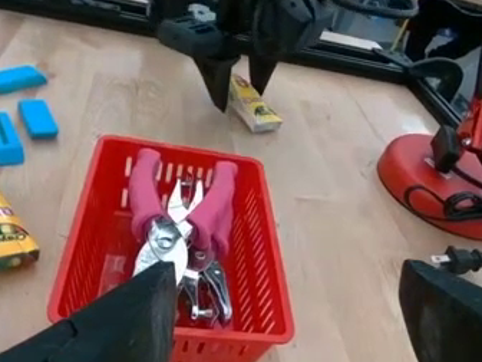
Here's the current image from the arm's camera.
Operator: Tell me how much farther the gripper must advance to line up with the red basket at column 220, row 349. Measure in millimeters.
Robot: Roughly 88 mm.
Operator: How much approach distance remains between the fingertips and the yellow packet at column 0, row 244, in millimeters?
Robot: Around 143 mm to go.
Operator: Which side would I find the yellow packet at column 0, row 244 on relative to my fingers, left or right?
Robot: Left, I think.
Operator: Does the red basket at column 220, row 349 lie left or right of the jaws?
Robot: Going by the photo, left.
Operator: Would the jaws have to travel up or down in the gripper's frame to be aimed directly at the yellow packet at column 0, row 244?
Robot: To aim directly at the yellow packet at column 0, row 244, the end effector must shift, in its own frame, down.
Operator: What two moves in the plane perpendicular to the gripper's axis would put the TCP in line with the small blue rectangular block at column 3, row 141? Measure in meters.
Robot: The gripper should go 0.19 m to the left and 0.03 m down.
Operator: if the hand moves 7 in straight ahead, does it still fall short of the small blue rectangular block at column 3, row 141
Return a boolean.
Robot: True
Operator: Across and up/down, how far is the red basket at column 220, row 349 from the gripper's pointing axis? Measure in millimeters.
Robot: The in-plane displacement from the gripper axis to the red basket at column 220, row 349 amounts to 21 mm to the left and 91 mm down.
